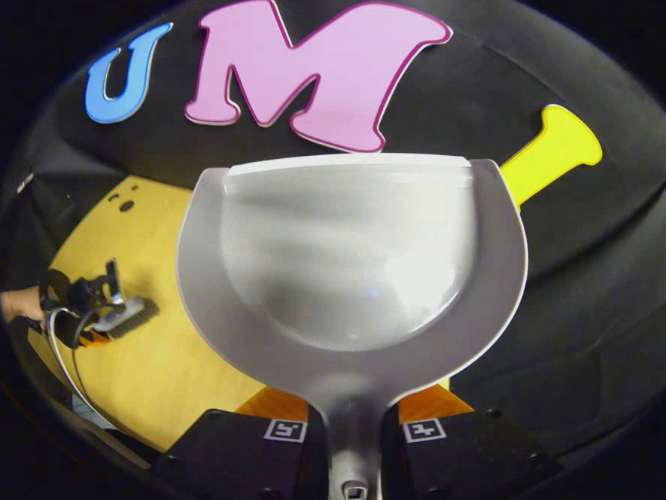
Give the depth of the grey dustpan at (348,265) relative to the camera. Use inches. roughly 6.9 in
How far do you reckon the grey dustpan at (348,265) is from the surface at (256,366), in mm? roughly 101 mm
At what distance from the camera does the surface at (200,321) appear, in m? roughly 0.123 m
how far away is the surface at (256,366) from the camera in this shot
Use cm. roughly 11.9 cm
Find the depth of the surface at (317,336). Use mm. roughly 164 mm
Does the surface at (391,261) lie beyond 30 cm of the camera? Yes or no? no
